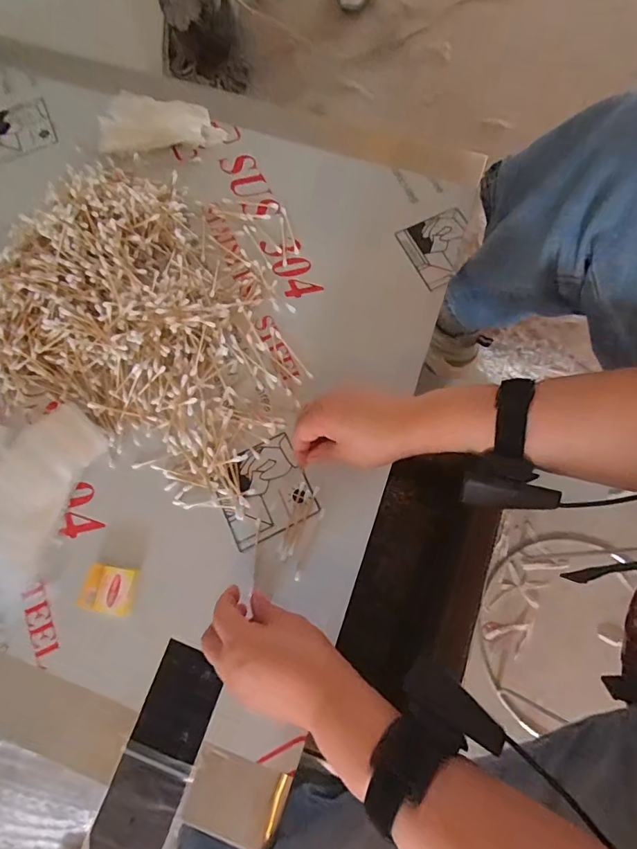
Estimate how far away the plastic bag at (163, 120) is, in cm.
63.4
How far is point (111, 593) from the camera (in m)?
0.439
